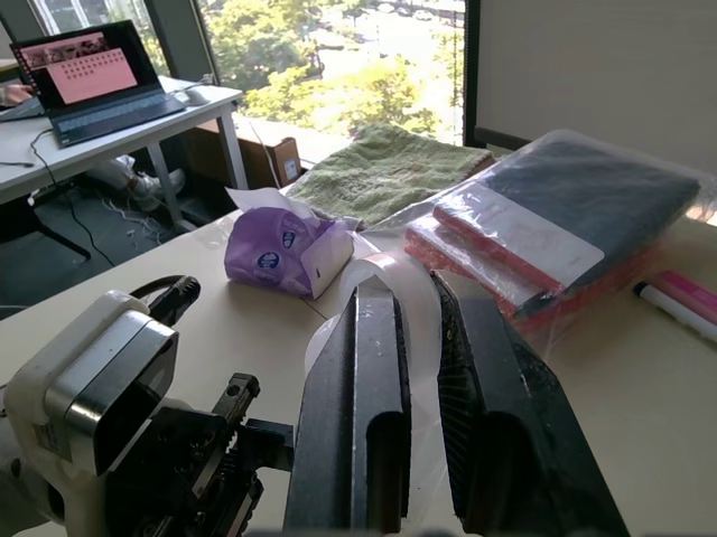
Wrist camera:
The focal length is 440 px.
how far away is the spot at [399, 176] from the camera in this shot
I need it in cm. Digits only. 65.2
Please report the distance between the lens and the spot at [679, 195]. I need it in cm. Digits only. 44.0
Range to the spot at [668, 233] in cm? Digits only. 46.0
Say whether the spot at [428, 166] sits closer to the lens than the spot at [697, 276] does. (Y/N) N
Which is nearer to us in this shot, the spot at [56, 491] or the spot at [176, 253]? spot at [56, 491]
